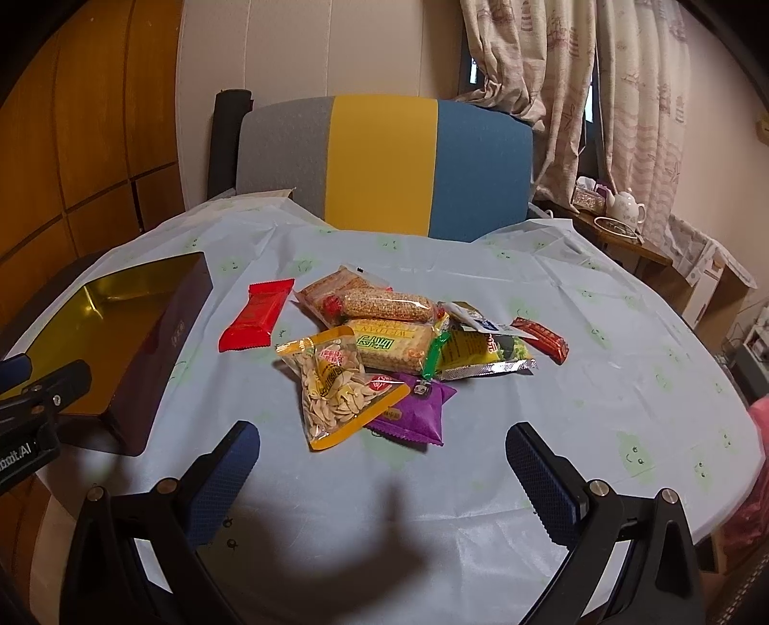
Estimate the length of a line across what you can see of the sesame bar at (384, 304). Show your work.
Real size ≈ 9.6 cm
Opposite edges: (341, 302), (437, 308)
Apparent size = √((437 − 341)² + (308 − 302)²) = 96 px
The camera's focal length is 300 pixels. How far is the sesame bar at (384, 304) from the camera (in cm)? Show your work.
Distance from the camera = focal length × real size ÷ apparent size = 300 × 9.6 ÷ 96 = 30.0 cm
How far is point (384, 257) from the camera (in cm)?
44.4
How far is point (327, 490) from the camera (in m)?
0.174
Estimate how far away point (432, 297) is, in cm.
37.0
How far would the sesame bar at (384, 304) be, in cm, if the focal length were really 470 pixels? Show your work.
Distance from the camera = focal length × real size ÷ apparent size = 470 × 9.6 ÷ 96 = 47.0 cm
